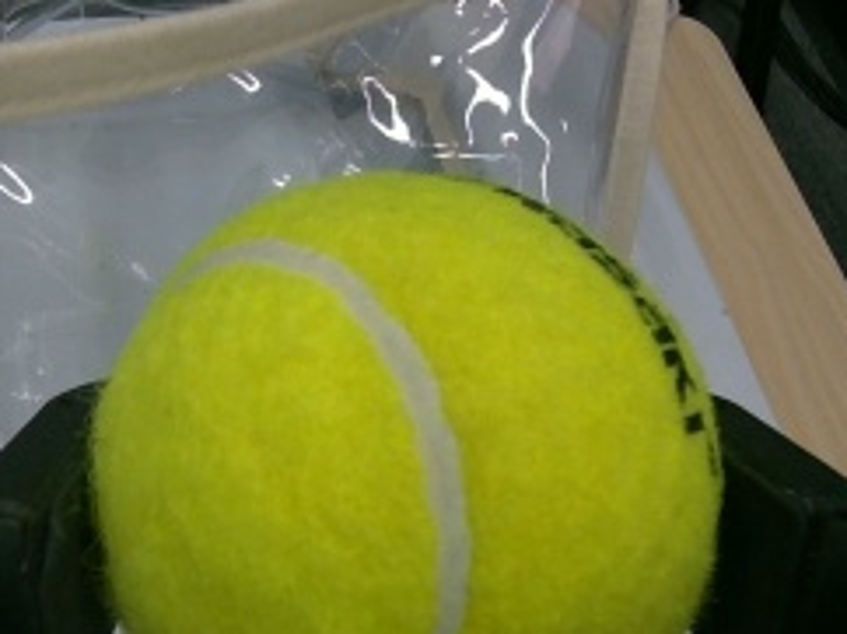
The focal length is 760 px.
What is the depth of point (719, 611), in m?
0.08
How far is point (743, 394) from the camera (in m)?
0.34
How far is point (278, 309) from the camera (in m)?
0.07
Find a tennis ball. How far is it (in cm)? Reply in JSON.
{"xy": [407, 450], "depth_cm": 6.2}
